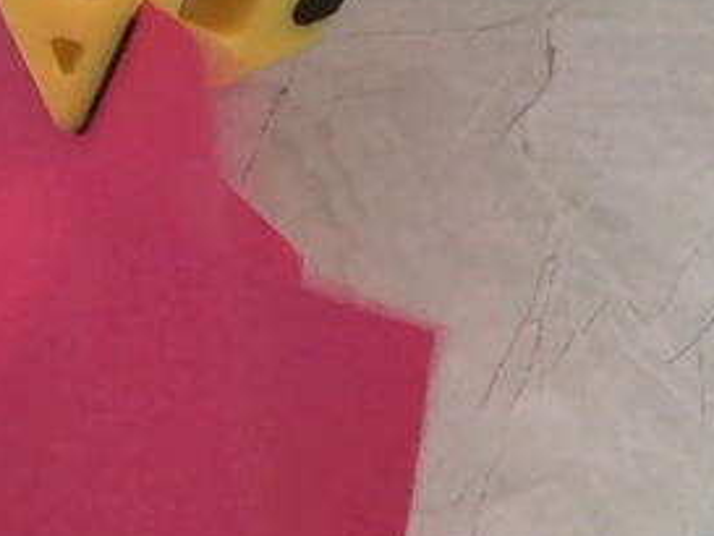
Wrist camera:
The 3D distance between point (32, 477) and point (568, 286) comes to 9 cm.
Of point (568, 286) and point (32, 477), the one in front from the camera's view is point (32, 477).
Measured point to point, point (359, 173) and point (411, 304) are 3 cm apart.
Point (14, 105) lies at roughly 17 cm from the camera.
